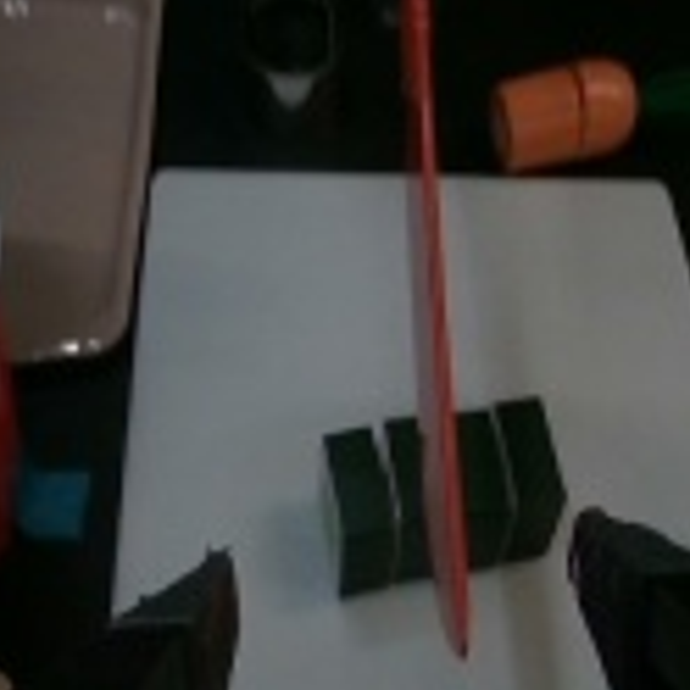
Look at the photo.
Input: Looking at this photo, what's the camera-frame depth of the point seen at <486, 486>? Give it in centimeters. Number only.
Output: 33.1
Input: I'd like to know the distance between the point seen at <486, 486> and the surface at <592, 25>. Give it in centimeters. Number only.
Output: 31.4
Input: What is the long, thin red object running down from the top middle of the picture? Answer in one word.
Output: Knife
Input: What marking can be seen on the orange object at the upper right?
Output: It has a dark line running across it.
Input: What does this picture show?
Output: A red knife is held over a dark green toy food piece split into slices on a white board, with dark gripper fingers at the bottom edges, a tray at the left and an orange object at the upper right.
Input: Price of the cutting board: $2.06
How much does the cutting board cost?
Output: $2.06
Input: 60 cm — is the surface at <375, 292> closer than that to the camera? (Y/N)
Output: Y
